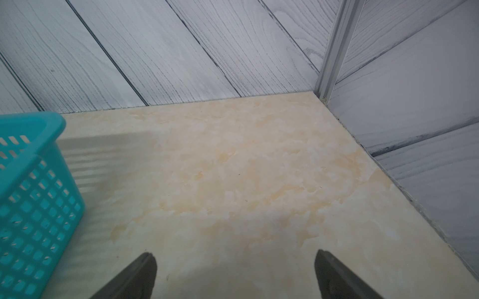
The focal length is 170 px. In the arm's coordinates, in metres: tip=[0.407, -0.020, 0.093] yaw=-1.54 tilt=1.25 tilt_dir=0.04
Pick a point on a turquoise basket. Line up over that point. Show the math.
Turquoise basket: pixel (42, 206)
Spot straight below the gripper: (239, 286)
Offset right in the picture ~ -0.176 m
Offset up in the picture ~ 0.045 m
Picture right, in the arm's axes = (cos(yaw), sin(yaw)) = (cos(-1.54), sin(-1.54)) = (0.031, -1.000)
Picture up, in the arm's axes = (-sin(yaw), cos(yaw)) = (1.000, 0.031)
Move = offset right * picture right + offset up * picture up = -0.176 * (0.031, -1.000) + 0.045 * (1.000, 0.031) = (0.040, 0.177) m
New position = tip + move = (0.407, -0.020) + (0.040, 0.177) = (0.447, 0.157) m
Distance to move = sqrt(0.040**2 + 0.177**2) = 0.181 m
Lined up before the move (within 0.02 m)? 0.181 >= 0.02, so no
